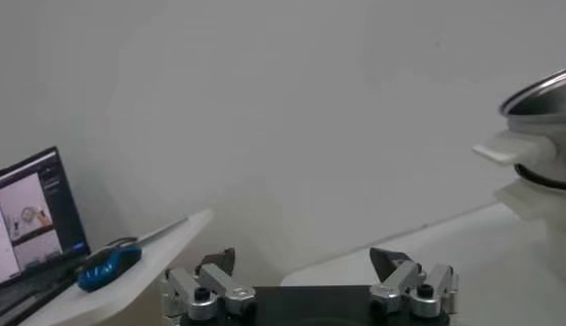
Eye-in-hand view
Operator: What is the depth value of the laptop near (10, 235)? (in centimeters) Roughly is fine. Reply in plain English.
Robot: Maybe 70 centimetres.
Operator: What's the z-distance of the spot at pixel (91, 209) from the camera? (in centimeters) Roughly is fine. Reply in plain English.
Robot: Approximately 80 centimetres.
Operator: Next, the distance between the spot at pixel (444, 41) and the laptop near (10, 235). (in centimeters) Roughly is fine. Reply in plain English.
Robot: It's about 95 centimetres.
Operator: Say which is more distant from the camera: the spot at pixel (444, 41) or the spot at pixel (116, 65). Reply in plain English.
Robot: My answer is the spot at pixel (116, 65).
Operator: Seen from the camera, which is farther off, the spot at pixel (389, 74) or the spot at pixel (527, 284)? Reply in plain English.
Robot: The spot at pixel (389, 74) is farther.
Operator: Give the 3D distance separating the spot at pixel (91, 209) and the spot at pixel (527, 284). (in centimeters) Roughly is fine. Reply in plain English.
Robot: Close to 86 centimetres.
